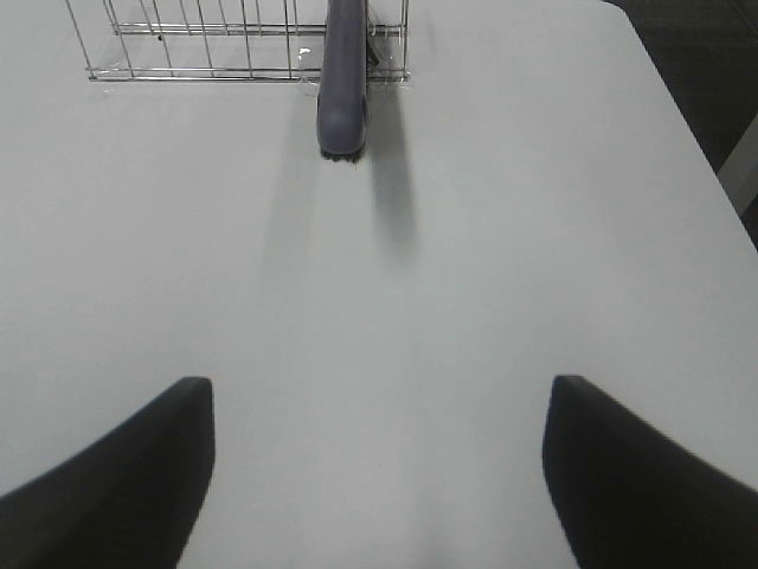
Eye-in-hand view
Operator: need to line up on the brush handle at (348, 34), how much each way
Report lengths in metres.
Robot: Correction is 0.015 m left and 0.074 m up.
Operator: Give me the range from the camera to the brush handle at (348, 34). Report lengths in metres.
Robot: I'd estimate 0.441 m.
